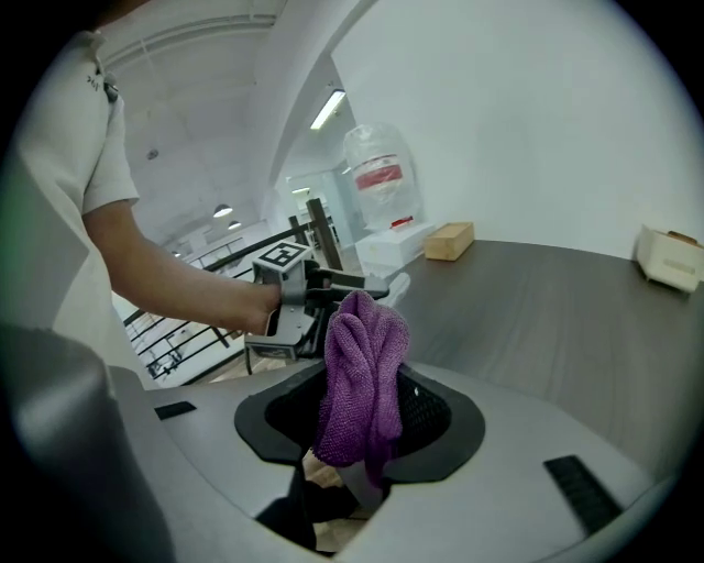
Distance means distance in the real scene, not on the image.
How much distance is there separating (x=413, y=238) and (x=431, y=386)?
631mm

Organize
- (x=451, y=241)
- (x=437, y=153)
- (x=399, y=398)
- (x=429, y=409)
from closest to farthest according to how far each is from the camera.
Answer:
(x=429, y=409)
(x=399, y=398)
(x=451, y=241)
(x=437, y=153)

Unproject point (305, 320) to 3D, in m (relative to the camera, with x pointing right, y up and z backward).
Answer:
(-0.059, -0.048, -0.181)

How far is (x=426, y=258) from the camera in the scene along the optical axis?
0.59 m

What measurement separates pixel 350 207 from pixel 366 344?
4.33 meters

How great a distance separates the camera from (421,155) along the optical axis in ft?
1.98

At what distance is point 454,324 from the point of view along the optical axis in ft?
0.92

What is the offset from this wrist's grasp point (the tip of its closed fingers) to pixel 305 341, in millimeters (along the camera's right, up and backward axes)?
(-52, -18, -70)

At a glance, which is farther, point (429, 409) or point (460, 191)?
point (460, 191)

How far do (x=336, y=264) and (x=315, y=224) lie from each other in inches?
22.87

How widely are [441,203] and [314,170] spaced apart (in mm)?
4035

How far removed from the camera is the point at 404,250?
61.3 cm

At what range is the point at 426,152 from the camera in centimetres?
58.1

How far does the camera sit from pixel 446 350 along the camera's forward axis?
0.24 metres

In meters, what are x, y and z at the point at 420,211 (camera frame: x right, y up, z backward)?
(0.300, 0.318, -0.725)

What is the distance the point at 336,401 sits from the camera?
0.08 meters

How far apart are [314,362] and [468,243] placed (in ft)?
2.19

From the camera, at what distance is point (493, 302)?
0.28m

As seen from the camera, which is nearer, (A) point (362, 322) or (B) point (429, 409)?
(B) point (429, 409)

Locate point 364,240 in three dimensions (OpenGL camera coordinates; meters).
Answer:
(0.035, 0.182, -0.769)

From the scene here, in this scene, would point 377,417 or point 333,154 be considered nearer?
point 377,417

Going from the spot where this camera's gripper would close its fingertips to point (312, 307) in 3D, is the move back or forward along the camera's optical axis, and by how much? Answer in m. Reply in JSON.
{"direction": "forward", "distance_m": 0.104}

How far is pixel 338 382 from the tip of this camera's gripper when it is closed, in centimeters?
2.2

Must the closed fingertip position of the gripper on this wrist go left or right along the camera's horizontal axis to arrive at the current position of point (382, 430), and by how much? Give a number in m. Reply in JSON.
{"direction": "right", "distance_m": 0.021}

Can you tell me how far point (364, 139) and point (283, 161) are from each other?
2544 mm

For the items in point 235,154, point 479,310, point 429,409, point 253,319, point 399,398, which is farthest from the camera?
point 235,154

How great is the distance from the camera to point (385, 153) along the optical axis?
1.769 ft
